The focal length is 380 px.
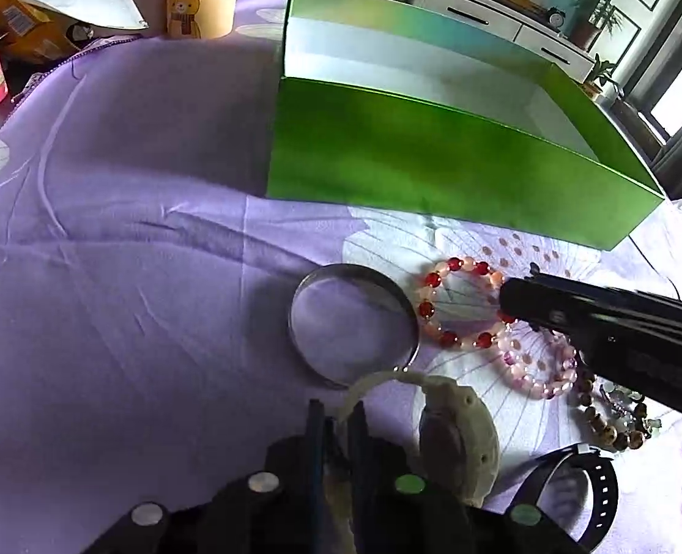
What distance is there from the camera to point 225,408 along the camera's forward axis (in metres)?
0.134

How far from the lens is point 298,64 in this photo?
0.292m

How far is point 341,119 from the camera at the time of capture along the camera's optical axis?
0.516 feet

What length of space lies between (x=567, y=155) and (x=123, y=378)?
0.243 meters

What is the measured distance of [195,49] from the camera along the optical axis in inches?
11.21

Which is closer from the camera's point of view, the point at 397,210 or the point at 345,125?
the point at 345,125

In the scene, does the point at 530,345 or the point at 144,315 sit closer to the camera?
the point at 144,315

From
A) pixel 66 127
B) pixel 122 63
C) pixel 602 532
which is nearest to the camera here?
pixel 602 532

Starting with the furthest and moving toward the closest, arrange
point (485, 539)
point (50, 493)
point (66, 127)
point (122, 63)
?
point (122, 63)
point (66, 127)
point (50, 493)
point (485, 539)

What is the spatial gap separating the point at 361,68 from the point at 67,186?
10.38 inches

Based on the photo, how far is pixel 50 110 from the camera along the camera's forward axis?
20.6 cm

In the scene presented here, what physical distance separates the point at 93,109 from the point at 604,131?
1.357ft

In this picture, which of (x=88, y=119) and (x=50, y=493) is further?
(x=88, y=119)

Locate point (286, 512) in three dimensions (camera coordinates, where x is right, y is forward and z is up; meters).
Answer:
(-0.011, 0.064, -0.047)

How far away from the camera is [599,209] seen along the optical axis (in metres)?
0.212

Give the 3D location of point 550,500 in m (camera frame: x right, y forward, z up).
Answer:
(0.105, 0.139, -0.106)

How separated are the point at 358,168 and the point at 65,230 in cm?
15.5

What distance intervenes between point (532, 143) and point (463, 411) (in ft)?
0.462

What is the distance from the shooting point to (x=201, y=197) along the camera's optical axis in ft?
0.605

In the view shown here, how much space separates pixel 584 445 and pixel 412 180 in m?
0.160

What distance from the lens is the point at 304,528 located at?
0.060m

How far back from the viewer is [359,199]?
20.2cm

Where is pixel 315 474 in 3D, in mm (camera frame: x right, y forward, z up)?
(-6, 75, -44)
